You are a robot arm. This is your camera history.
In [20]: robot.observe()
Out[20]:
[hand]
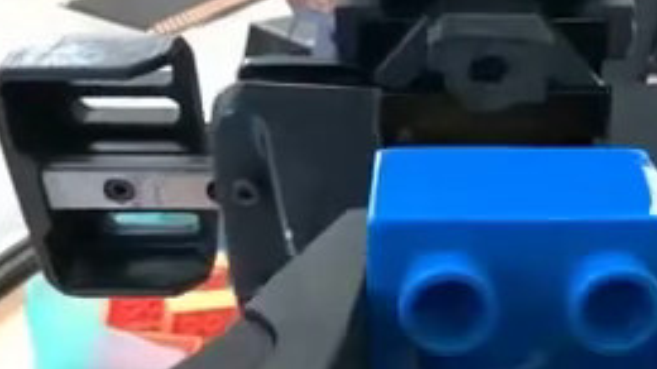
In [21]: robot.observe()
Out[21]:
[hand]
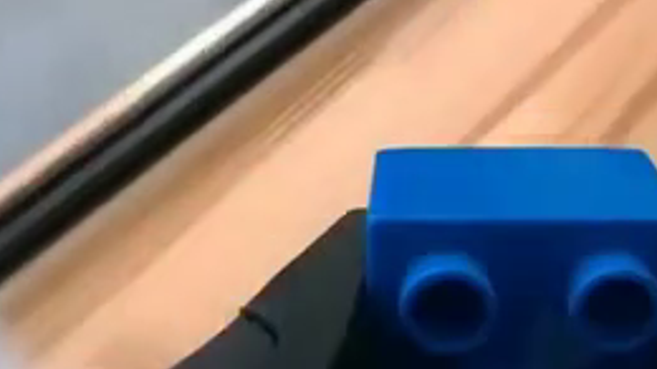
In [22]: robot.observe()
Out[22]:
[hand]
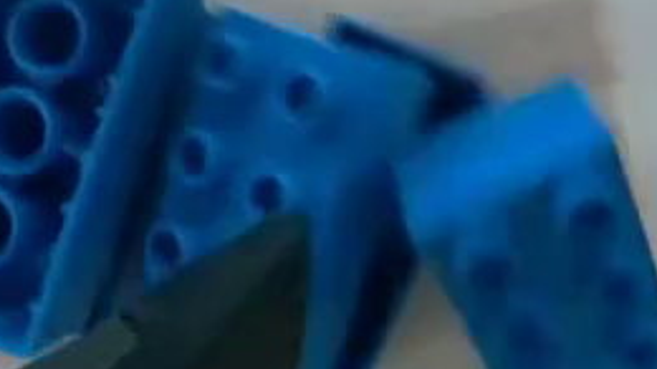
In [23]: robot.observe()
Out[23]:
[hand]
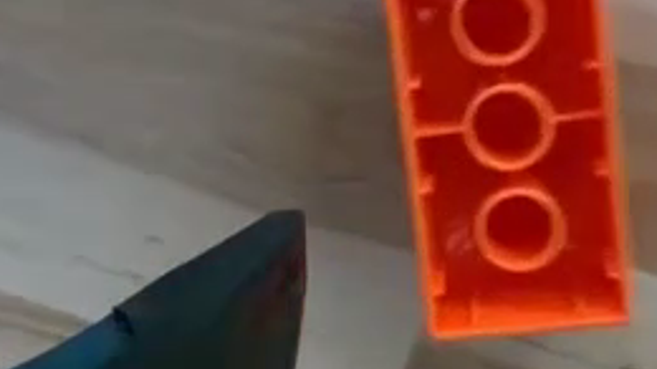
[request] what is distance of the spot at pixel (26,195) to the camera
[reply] 16.1 cm
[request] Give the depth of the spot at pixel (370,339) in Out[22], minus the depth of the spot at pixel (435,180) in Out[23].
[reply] 2.9 cm
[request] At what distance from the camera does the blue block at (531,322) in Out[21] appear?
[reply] 8.0 cm
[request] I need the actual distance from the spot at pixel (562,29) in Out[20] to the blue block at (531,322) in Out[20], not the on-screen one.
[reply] 8.4 cm
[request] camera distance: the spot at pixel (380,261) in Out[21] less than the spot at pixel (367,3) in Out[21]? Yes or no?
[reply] yes
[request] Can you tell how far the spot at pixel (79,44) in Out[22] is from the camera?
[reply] 13.1 cm
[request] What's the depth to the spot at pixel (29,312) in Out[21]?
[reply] 34.4 cm
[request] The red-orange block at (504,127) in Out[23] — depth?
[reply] 12.1 cm
